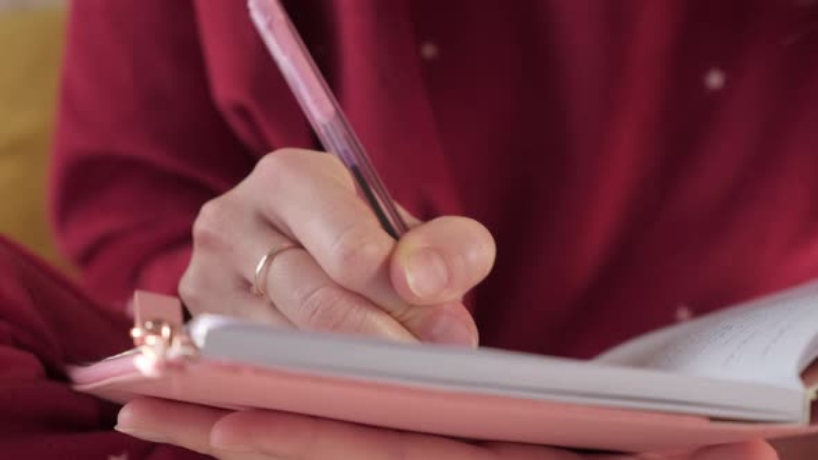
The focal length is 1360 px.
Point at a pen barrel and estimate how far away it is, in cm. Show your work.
Pixel: (362, 173)
Edges: (330, 121), (401, 234)
Apparent size = sqrt((401 - 330)^2 + (234 - 121)^2) = 133 px
Real size ≈ 4.4 cm
Depth = focal length * real size / apparent size = 1360 * 4.4 / 133 = 45.0 cm
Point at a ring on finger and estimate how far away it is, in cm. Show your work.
Pixel: (266, 266)
Edges: (253, 293), (286, 241)
Apparent size = sqrt((286 - 253)^2 + (293 - 241)^2) = 62 px
Real size ≈ 2.0 cm
Depth = focal length * real size / apparent size = 1360 * 2.0 / 62 = 43.9 cm
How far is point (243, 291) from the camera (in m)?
0.46
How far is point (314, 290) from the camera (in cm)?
41.8
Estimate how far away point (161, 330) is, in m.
0.33
